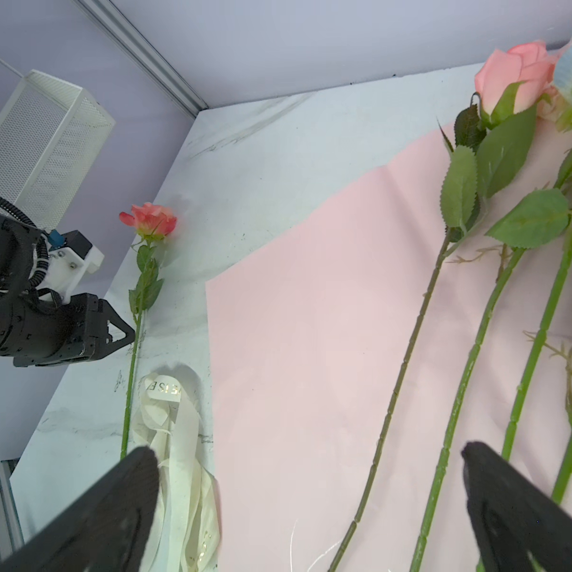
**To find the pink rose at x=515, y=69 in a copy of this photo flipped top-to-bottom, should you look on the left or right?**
Right.

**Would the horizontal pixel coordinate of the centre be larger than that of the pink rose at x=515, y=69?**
No.

